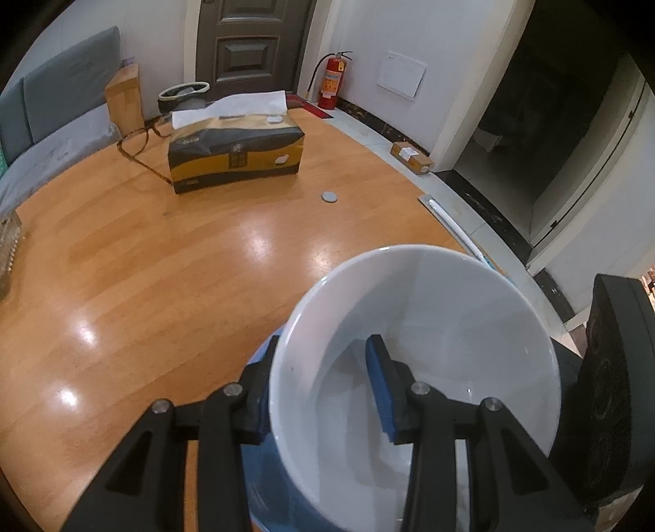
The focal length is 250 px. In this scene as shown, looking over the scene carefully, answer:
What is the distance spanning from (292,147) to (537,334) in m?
0.287

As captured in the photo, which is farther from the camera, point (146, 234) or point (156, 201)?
point (156, 201)

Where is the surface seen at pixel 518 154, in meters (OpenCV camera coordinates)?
(2.490, -1.583, 2.240)

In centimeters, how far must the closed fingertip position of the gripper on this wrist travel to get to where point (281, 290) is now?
9.5

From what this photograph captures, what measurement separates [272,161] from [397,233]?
17.0cm

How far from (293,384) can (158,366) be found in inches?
5.58

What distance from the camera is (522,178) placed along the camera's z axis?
2.047 meters

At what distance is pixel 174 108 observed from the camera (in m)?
0.840

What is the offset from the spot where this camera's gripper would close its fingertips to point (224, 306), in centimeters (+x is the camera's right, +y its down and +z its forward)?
(-8.4, -1.0, 6.4)

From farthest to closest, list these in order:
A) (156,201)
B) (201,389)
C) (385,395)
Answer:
(156,201) → (201,389) → (385,395)

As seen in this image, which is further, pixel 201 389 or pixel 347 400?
pixel 201 389

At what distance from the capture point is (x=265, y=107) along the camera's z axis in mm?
255

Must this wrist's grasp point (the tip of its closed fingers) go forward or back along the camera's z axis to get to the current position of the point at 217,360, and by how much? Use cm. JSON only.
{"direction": "forward", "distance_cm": 3.9}

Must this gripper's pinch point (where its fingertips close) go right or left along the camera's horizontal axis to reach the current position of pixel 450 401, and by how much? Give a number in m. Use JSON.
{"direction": "right", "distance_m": 0.046}

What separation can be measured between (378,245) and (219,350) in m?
0.190

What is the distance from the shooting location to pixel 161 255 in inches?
8.05

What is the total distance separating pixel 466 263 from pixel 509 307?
34 millimetres

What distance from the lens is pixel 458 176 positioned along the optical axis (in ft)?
4.843

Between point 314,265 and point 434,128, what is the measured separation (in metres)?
1.488

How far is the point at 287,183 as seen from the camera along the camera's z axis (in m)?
0.293

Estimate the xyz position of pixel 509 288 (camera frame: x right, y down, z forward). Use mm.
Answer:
(93, 6, 102)

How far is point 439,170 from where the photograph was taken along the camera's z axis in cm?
139.1

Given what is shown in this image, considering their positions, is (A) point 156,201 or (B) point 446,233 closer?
(A) point 156,201

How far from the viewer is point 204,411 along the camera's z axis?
66mm

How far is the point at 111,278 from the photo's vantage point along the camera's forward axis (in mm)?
178

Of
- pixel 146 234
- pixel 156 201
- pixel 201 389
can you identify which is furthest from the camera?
pixel 156 201

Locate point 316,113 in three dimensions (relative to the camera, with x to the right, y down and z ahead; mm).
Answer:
(-73, -1184, 1543)
